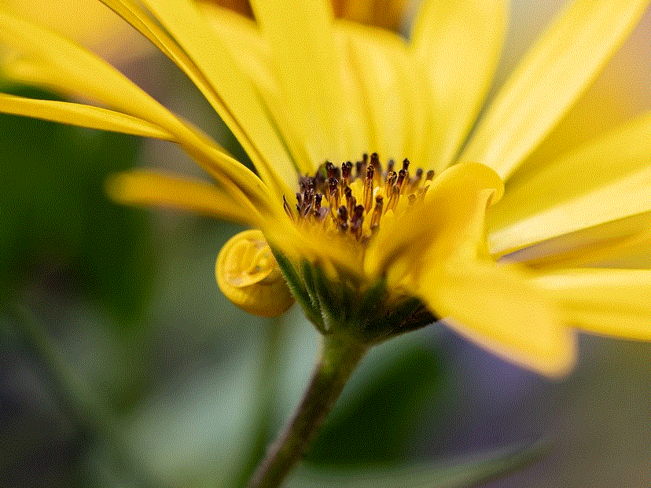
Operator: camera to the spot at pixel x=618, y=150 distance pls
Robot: 0.109 m.
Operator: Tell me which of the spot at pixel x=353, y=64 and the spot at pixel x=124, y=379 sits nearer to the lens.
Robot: The spot at pixel x=353, y=64.
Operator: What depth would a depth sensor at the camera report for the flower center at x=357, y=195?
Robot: 0.113 m.
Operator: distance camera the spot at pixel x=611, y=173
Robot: 0.108 m.
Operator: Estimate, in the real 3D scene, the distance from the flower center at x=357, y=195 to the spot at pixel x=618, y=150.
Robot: 0.021 m.
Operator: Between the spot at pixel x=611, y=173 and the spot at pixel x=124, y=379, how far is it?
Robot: 0.061 m.
